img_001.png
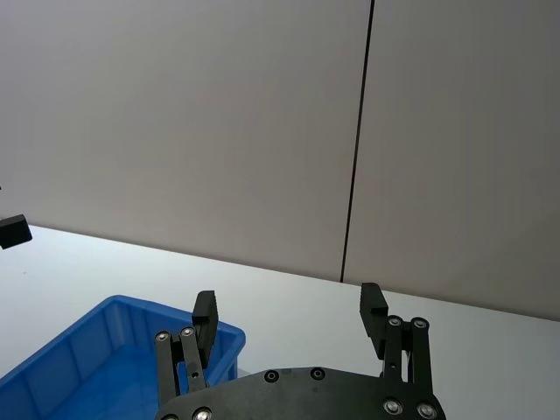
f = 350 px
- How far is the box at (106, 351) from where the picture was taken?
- About 40.1 centimeters
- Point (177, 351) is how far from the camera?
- About 14.7 centimeters
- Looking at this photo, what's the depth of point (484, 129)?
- About 42.7 centimeters
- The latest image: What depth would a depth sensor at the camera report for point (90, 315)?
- About 37.6 centimeters
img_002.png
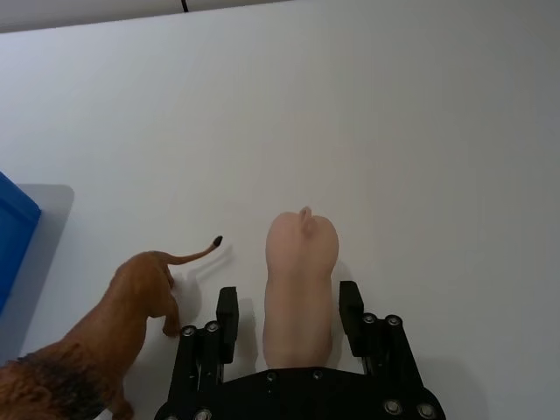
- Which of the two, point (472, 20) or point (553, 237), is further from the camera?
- Point (472, 20)
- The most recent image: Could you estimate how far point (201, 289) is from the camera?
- About 19.5 centimeters
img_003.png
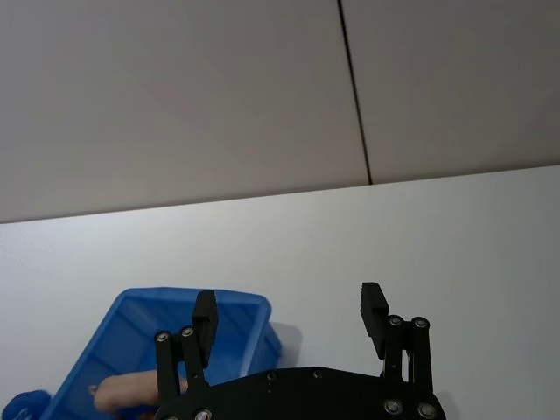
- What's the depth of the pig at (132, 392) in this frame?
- About 30.9 centimeters
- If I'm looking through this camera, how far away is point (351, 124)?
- About 42.7 centimeters
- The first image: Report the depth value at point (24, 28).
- About 56.0 centimeters
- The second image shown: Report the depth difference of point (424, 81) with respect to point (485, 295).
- About 8.7 centimeters
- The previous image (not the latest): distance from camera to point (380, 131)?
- About 24.5 centimeters
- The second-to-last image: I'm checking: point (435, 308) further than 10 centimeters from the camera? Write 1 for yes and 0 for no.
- 1
